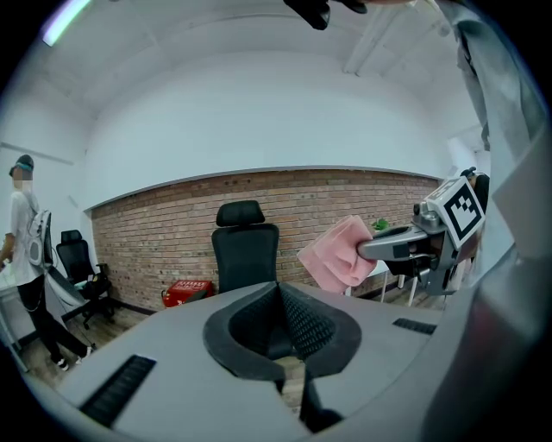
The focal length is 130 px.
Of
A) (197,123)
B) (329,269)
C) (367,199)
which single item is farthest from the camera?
(367,199)

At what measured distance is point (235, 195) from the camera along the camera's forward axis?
1.09 m

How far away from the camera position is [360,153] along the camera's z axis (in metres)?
1.01

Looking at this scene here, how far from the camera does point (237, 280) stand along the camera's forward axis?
908mm

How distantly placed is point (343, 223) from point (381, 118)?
5.689 feet

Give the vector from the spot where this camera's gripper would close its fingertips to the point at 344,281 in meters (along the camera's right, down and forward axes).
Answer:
(0.098, 0.044, 0.070)

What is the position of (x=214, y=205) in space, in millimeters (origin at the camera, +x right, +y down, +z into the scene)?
(-545, -126, 1073)

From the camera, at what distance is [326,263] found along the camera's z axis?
0.19m

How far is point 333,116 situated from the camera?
3.157ft

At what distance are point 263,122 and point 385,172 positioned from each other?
1401 mm

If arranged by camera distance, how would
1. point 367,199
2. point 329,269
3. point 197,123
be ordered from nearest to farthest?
point 329,269 → point 197,123 → point 367,199

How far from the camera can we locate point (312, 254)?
0.646ft

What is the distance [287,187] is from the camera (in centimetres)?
111.8

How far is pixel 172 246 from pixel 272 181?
1.12 meters

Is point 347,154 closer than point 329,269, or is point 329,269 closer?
point 329,269

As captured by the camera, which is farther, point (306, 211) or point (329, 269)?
point (306, 211)

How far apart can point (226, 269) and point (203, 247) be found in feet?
1.11

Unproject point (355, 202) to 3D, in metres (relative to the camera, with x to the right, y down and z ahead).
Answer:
(0.780, -0.168, 1.170)

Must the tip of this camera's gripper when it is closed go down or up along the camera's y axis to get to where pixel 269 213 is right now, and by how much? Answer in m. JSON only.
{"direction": "up", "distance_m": 0.103}

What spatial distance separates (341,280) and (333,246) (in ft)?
0.19

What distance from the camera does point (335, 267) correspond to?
0.18 metres

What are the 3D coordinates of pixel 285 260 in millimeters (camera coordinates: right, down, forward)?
(81, 363, 1128)

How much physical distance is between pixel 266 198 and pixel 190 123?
3.319ft

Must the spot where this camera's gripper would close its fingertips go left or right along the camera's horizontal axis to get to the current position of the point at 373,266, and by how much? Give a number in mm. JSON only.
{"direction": "right", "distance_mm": 146}

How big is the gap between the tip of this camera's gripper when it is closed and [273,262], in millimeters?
867

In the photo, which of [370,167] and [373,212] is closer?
[370,167]

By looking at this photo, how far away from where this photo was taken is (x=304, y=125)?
95.7 cm
